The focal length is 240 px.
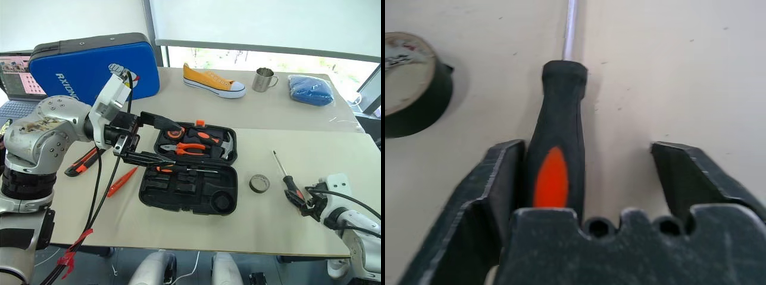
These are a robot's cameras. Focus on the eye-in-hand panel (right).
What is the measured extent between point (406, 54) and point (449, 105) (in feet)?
0.115

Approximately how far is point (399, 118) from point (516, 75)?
0.056 meters

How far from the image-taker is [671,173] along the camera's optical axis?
86 millimetres

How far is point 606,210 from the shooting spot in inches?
3.75

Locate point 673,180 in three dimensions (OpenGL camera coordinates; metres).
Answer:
(0.036, -0.014, -0.085)

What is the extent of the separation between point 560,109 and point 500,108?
0.111ft

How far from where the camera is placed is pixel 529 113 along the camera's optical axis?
113 mm

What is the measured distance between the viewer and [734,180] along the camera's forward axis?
65 mm

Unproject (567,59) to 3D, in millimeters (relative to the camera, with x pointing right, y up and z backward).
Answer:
(-3, 43, -124)

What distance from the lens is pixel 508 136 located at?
10.8 centimetres

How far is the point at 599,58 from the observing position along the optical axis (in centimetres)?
12.6

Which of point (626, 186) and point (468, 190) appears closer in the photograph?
point (468, 190)

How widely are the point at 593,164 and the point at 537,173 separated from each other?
28mm

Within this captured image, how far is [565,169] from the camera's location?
3.41 inches

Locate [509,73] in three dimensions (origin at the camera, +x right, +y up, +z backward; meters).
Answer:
(-0.033, 0.035, -0.122)

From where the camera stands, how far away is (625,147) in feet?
0.350

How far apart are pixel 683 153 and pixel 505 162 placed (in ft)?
0.188

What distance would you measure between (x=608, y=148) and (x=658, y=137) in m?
0.024

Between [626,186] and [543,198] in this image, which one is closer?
[543,198]

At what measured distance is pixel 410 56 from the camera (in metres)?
0.118

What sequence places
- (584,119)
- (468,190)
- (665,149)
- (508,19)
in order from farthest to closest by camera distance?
(508,19)
(584,119)
(665,149)
(468,190)

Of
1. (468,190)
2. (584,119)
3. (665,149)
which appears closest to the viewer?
(468,190)
